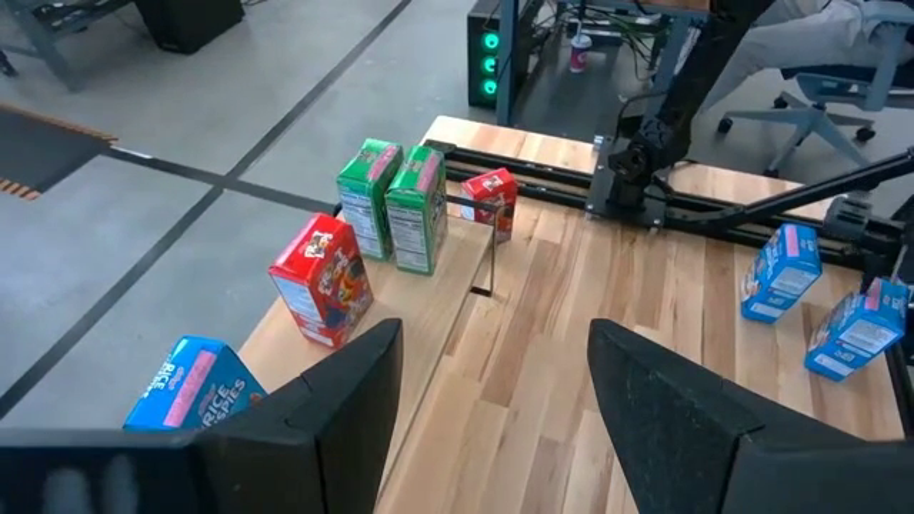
longest side of the green cereal box at [417, 213] (cm): 13.6
the blue cereal box at [786, 270] measured length (cm): 13.6
object width the blue cereal box at [786, 270] (cm): 7.5
Euclidean the green cereal box at [417, 213]–the blue cereal box at [786, 270] (cm): 46.1
